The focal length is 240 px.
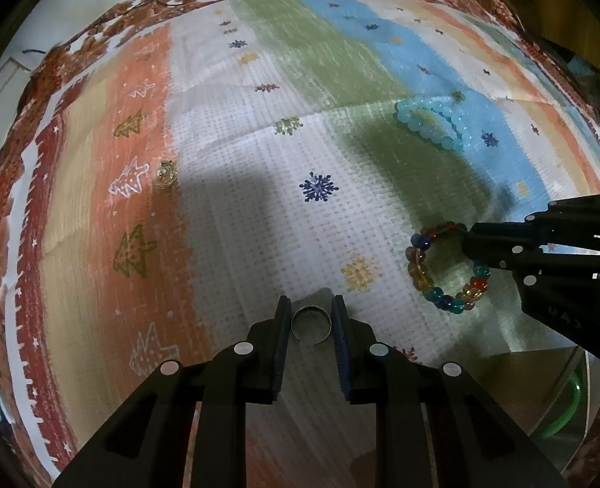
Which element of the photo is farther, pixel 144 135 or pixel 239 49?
pixel 239 49

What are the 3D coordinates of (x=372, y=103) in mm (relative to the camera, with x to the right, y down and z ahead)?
(62, -122, 179)

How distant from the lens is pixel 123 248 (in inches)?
5.44

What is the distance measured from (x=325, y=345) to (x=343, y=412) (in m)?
0.041

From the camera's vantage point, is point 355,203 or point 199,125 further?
point 199,125

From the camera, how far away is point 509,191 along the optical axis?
0.155 meters

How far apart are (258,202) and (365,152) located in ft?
0.276

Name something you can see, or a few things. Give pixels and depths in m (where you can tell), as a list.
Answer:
- silver open ring (310, 325)
- small gold earring (166, 174): 0.156 m
- striped cloth (235, 221): 0.145 m

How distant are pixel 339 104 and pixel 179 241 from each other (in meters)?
0.161

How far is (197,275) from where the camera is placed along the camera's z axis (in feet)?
0.437

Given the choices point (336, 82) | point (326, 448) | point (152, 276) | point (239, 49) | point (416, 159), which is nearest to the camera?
point (326, 448)

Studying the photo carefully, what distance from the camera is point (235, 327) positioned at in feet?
0.405

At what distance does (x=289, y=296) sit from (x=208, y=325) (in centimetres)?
4.9

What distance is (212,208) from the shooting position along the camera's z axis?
0.147m

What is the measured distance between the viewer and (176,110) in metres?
0.177

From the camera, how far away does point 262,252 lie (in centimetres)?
13.9

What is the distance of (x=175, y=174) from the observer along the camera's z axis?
0.510 ft

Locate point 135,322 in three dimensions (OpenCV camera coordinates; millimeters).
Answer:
(-105, 49, 122)
